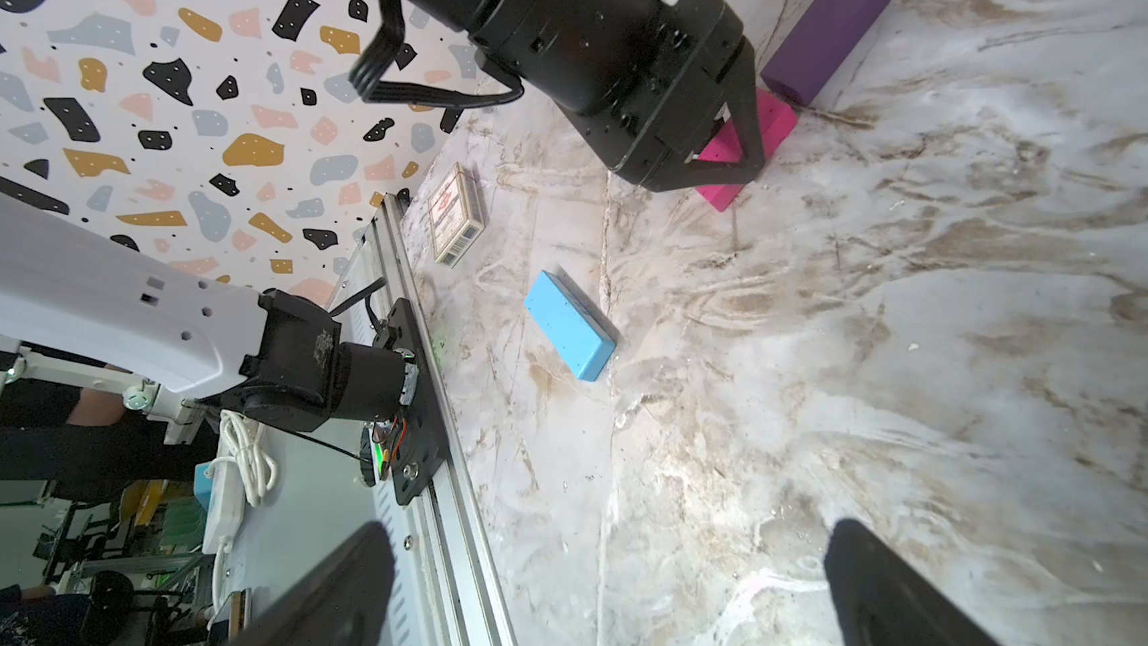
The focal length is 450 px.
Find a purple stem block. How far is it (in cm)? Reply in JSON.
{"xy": [850, 2], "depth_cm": 22.4}
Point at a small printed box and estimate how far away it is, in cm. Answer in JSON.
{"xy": [454, 202], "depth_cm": 44.7}
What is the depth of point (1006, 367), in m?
0.160
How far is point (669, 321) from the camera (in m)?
0.259
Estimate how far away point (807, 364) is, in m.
0.204
